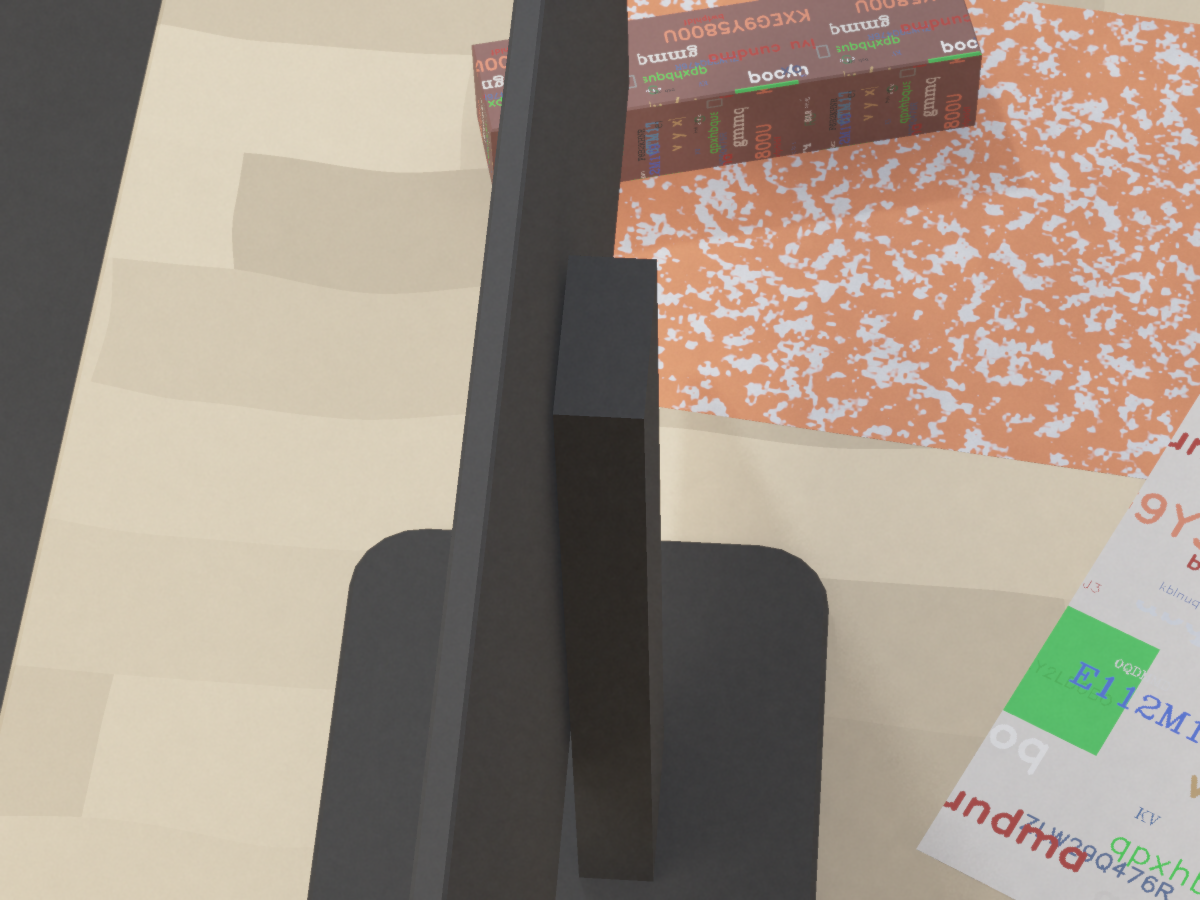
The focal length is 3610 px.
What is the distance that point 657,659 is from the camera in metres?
1.154

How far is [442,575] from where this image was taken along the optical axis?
1.280 metres

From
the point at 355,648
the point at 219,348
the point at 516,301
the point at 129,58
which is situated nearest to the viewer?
the point at 516,301

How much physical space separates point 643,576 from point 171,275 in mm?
378

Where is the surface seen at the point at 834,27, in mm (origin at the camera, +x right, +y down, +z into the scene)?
(89, -161, 1377)

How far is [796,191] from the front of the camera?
1387mm

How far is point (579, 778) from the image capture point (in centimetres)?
115.5

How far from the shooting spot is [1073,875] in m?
1.218

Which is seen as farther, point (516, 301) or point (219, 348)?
point (219, 348)

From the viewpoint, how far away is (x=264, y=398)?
1.338 meters

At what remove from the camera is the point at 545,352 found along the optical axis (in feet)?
3.185

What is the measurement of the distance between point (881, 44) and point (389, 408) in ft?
0.767

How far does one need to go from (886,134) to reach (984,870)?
319 mm

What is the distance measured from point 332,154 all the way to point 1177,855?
1.414ft

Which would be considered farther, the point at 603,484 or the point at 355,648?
the point at 355,648

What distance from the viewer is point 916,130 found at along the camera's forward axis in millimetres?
1399

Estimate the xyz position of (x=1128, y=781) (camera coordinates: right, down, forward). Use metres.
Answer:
(0.181, 0.114, 1.238)
